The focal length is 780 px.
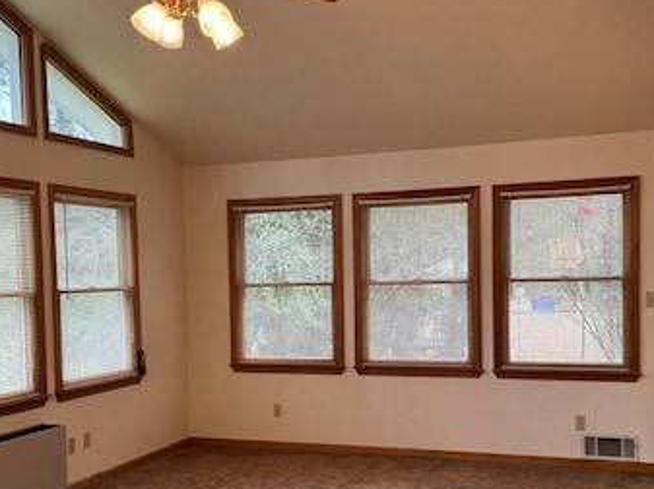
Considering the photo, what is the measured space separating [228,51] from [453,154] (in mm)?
1958

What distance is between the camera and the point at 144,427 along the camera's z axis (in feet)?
20.4

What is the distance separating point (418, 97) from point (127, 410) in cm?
325

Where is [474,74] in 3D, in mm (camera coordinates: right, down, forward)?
(980, -1120, 5262)

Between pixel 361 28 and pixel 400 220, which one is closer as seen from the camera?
pixel 361 28

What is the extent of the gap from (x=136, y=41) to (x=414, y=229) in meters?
2.54

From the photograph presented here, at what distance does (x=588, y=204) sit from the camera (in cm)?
584

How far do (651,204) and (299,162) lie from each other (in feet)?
9.07

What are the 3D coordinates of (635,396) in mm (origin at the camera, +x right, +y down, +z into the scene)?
(2262, 1120, 5637)

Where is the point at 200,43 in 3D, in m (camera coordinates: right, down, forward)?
(-0.84, -1.32, 5.24)

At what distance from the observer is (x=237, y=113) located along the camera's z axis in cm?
601

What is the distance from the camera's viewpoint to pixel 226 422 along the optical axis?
22.2 ft

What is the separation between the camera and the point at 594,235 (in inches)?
229

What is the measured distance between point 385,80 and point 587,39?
4.36 feet

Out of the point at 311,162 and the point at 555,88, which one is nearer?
the point at 555,88

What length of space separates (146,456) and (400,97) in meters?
3.45

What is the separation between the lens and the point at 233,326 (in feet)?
22.1

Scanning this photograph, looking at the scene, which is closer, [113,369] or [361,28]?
[361,28]

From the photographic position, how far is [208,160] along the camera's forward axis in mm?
6801

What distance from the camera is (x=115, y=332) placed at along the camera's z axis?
6.01m

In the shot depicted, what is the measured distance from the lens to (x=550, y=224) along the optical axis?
5921mm
